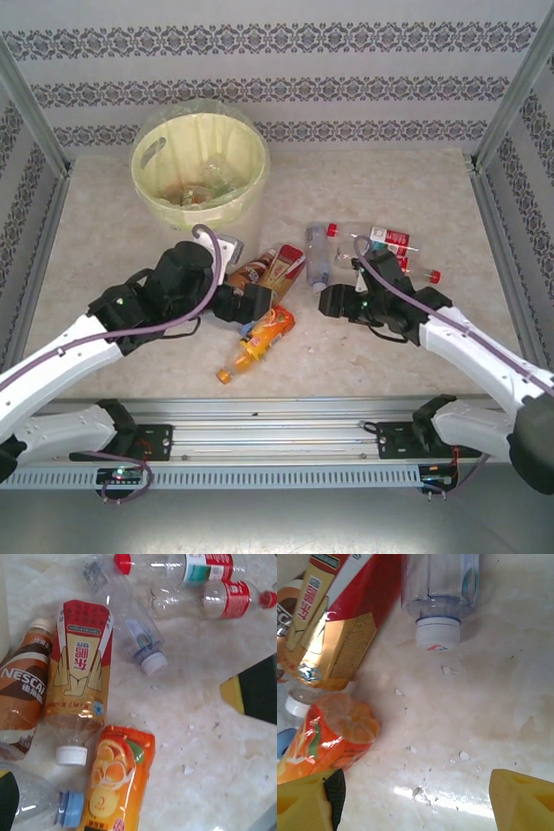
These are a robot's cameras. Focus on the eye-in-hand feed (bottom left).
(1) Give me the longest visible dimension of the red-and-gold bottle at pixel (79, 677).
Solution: about 180 millimeters
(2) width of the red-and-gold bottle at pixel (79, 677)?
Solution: about 61 millimeters
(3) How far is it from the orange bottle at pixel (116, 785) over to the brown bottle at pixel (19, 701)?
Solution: about 120 millimeters
